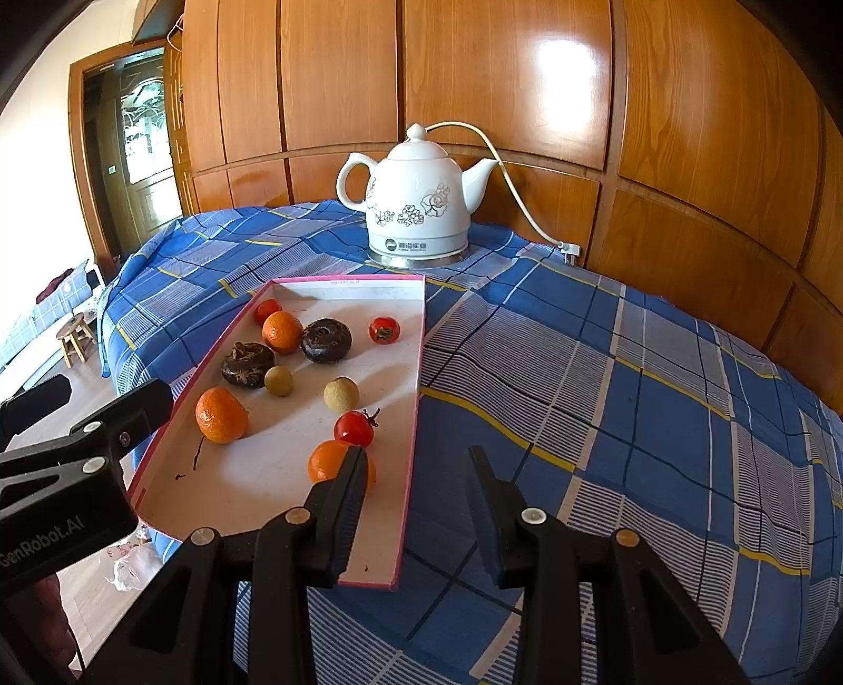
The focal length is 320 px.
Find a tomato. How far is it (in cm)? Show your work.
Pixel: (355, 427)
Edges: (337, 419), (372, 428)
Size in pixels = sqrt((372 - 337)**2 + (428 - 419)**2) = 36 px
Physical size ~ 2.3 cm
Depth = focal length * physical size / size in pixels = 320 * 2.3 / 36 = 20.4 cm
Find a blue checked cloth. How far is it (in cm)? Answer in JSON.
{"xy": [619, 408], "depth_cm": 24.3}
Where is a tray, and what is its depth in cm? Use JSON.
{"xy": [241, 483], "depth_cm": 18.7}
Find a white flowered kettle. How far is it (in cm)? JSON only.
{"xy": [420, 203], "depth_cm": 36.7}
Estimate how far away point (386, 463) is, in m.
0.203
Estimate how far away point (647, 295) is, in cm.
39.4
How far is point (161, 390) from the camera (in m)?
0.099
